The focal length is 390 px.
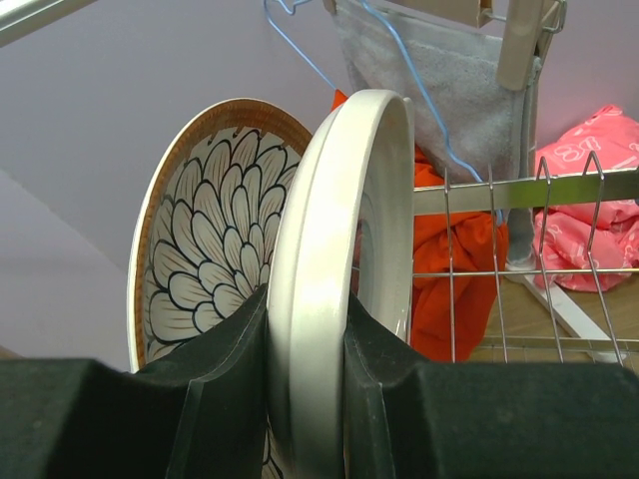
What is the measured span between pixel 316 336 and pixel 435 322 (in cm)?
33.9

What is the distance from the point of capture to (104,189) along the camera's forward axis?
2.066 ft

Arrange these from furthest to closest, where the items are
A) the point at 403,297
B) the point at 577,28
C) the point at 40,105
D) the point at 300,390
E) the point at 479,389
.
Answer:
the point at 577,28, the point at 40,105, the point at 403,297, the point at 300,390, the point at 479,389

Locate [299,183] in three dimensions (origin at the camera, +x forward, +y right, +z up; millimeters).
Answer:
(116, -7, 18)

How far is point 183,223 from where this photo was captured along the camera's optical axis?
0.168m

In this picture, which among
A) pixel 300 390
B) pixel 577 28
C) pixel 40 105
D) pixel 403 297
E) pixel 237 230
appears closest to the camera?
pixel 300 390

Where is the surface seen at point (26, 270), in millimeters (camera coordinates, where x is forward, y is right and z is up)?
(551, -422, -38)

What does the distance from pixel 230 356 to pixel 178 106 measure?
1.809 ft

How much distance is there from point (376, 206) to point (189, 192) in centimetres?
10.6

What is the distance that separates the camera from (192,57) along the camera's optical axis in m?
0.508

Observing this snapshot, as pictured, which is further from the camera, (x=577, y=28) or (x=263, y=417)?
(x=577, y=28)

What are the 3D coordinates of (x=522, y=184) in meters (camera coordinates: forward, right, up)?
(0.268, 0.139, 0.042)

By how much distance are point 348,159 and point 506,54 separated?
0.588ft

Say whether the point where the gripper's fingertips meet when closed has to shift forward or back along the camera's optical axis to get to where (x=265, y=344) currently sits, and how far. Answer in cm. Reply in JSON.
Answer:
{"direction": "back", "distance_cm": 4.1}

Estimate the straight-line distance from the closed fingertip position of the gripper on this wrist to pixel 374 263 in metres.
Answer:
0.106

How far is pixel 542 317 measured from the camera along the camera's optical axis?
57.1 cm

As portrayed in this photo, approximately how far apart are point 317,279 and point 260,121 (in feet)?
0.402

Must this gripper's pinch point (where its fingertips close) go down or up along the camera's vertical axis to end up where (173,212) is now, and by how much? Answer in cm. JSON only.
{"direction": "up", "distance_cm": 3.2}

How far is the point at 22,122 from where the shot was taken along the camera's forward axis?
531 mm

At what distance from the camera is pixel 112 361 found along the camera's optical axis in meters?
0.648

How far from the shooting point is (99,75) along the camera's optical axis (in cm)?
50.5

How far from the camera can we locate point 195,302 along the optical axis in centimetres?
17.1

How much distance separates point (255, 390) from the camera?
99 millimetres

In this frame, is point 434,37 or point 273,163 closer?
point 273,163

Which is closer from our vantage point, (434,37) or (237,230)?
(237,230)

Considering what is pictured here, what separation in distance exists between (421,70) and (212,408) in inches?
12.29

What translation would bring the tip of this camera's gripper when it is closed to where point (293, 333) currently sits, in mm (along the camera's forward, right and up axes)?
(-50, -1, -4)
